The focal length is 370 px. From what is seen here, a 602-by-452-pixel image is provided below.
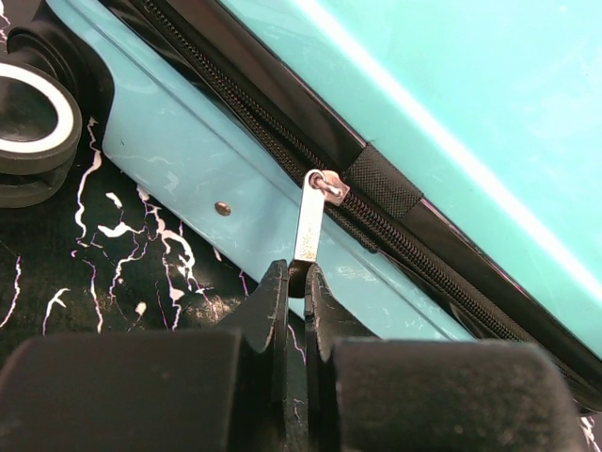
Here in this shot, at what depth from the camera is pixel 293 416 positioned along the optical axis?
212 mm

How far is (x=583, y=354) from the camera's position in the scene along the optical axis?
3.3 centimetres

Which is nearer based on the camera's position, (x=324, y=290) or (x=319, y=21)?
(x=324, y=290)

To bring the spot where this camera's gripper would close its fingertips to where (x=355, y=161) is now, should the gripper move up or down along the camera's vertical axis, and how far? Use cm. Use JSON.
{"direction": "up", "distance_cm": 4.8}

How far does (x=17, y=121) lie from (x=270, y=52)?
119 millimetres

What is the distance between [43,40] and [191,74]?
0.084 metres

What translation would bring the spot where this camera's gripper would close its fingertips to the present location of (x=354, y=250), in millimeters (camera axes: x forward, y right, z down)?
(34, 28, -9)

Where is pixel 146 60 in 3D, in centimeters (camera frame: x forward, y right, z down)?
(16.3, -7.0, -7.5)

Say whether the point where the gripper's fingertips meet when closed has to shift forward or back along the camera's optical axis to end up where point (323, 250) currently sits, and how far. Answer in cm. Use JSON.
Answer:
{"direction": "forward", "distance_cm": 3.9}

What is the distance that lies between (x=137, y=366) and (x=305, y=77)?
0.137 metres

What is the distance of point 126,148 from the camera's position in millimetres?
206

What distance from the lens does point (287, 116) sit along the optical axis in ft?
0.509

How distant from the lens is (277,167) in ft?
0.589

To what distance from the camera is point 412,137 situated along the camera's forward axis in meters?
0.150

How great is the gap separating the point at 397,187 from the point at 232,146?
0.081 meters

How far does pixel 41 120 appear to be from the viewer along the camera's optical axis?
16.8cm

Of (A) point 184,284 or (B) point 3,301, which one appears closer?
(B) point 3,301

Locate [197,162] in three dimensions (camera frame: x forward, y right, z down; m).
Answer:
(0.194, -0.056, -0.035)

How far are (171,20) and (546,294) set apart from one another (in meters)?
0.206

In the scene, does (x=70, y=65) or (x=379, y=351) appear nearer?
(x=379, y=351)

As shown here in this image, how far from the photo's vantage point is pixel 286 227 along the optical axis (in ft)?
0.665

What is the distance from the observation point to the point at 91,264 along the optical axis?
0.193 m

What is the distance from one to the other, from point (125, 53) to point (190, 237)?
111 mm

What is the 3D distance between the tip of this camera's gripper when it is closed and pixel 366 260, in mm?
50

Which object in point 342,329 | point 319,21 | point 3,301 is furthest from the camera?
point 3,301

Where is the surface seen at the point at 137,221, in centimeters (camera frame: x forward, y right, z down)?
(21.9, -9.9, -0.5)

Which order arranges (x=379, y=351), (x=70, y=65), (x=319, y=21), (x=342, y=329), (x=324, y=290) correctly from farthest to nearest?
(x=70, y=65) > (x=319, y=21) > (x=324, y=290) > (x=342, y=329) > (x=379, y=351)
